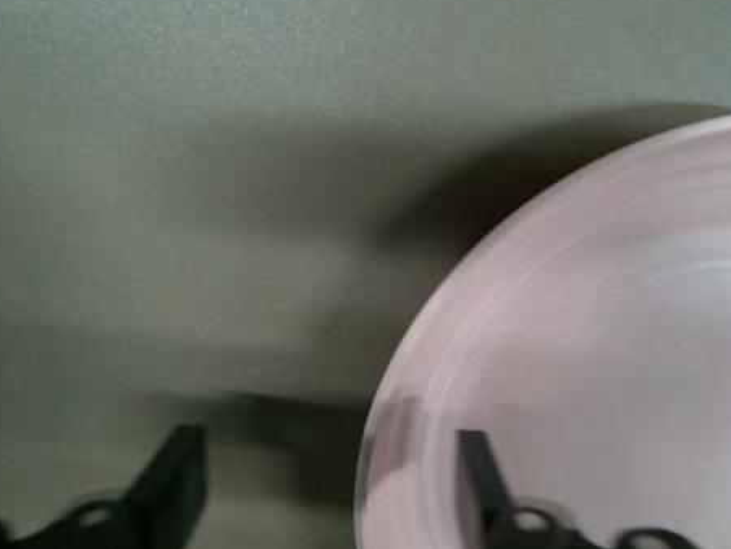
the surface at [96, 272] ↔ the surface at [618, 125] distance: 0.135 meters
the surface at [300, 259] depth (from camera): 0.158 meters
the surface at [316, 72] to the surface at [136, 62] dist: 0.042 meters
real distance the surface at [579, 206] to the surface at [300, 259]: 0.069 meters
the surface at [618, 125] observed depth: 0.150 meters
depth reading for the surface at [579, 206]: 0.148 meters
